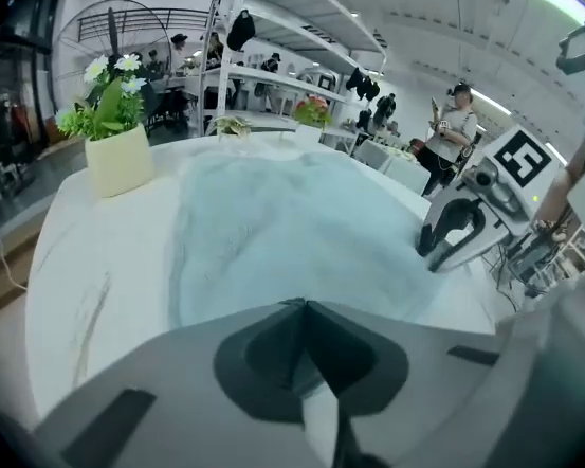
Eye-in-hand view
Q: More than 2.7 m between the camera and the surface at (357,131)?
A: no
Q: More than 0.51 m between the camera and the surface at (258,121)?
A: yes
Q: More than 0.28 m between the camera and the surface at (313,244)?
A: no
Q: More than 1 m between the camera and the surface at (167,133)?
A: yes
